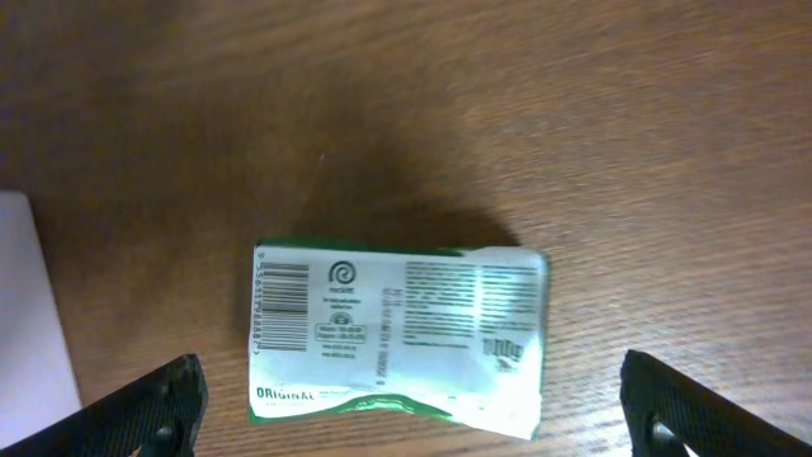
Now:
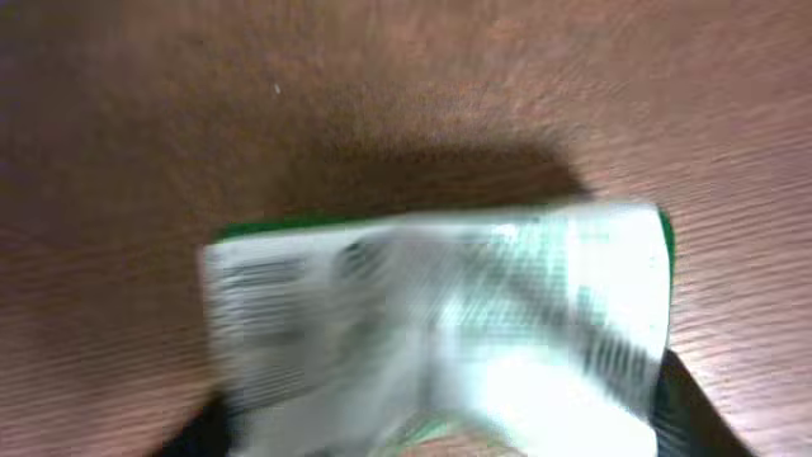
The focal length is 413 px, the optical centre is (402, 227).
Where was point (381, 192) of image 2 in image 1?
[391, 224]
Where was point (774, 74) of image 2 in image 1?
[666, 145]
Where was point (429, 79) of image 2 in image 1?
[424, 150]
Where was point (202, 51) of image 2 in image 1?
[280, 133]
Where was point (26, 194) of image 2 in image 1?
[166, 222]
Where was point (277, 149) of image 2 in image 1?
[324, 194]
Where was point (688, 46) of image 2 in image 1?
[603, 126]
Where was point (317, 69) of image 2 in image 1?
[352, 143]
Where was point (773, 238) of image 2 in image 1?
[677, 261]
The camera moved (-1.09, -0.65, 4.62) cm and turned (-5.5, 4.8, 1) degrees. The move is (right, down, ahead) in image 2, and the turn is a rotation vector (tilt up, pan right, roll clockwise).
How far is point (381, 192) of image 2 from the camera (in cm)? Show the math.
In image 1: (391, 224)
Lens distortion: small
With the camera's turn undone = (391, 224) rotated by (5.5, -4.8, -1) degrees = (356, 185)
Disparity in x = 356 - 381 = -25 px
Pixels from centre = 356 - 402 = -46 px
Depth = (focal length * move right - pixels from centre * move ahead) / disparity = (413 * (-1.09) - (-46) * 4.62) / (-25) = (-450.17 - (-212.52)) / (-25) = -237.65 / (-25) = 9.5 cm
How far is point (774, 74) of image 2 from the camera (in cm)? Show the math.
In image 1: (666, 145)
Lens distortion: small
With the camera's turn undone = (666, 145) rotated by (5.5, -4.8, -1) degrees = (623, 104)
Disparity in x = 623 - 774 = -151 px
Pixels from centre = 623 - 402 = 221 px
Depth = (focal length * move right - pixels from centre * move ahead) / disparity = (413 * (-1.09) - 221 * 4.62) / (-151) = (-450.17 - 1021.02) / (-151) = -1471.19 / (-151) = 9.7 cm
